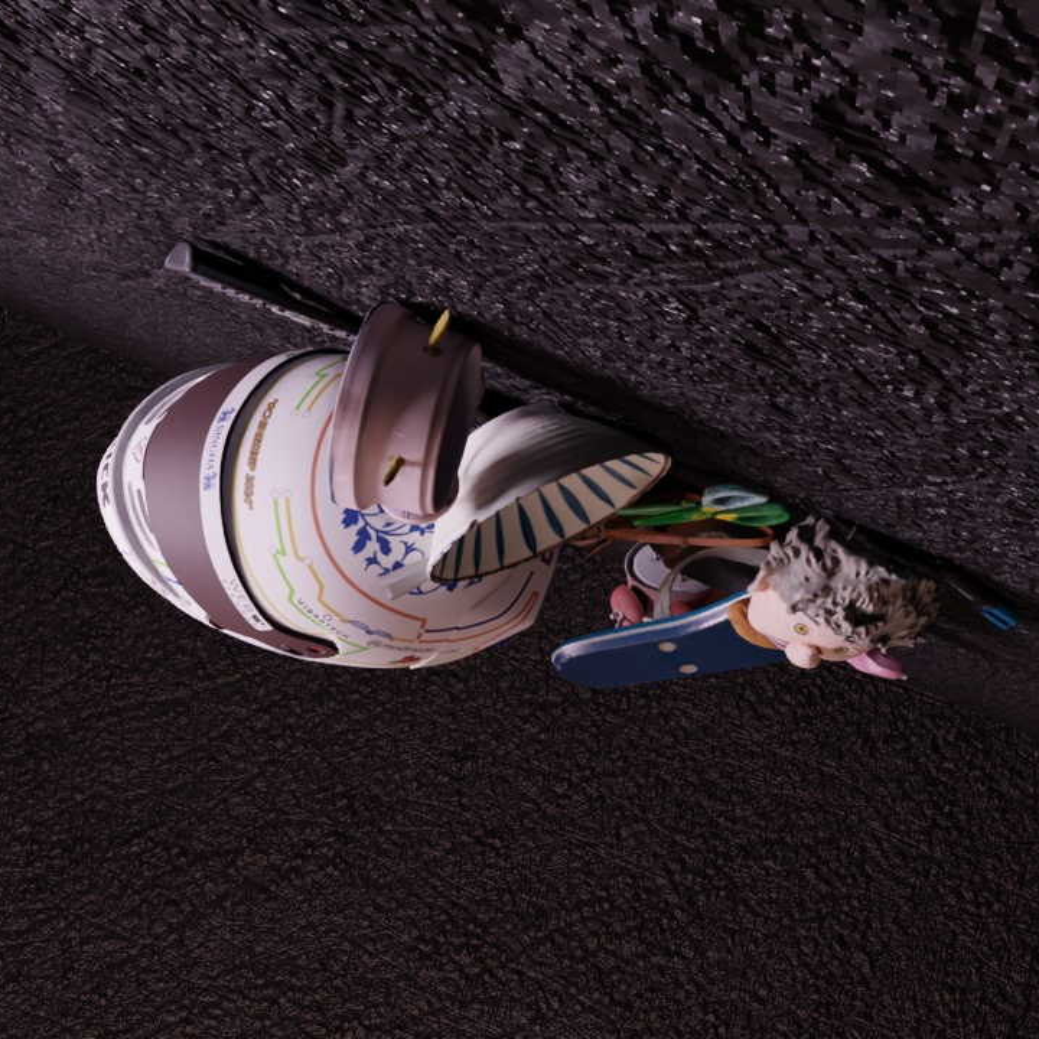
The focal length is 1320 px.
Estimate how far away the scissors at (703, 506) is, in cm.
89.3
